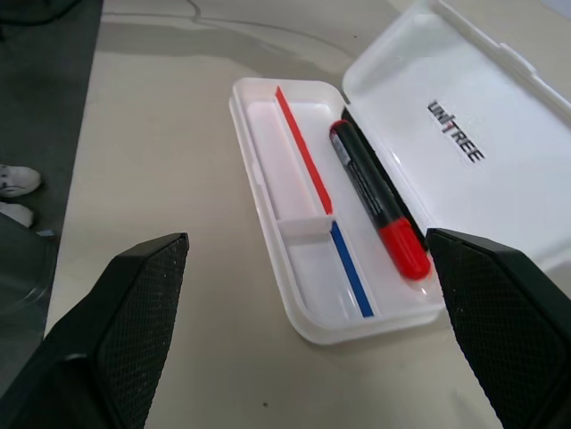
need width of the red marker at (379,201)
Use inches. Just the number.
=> 0.8
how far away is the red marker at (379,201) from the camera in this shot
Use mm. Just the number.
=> 226
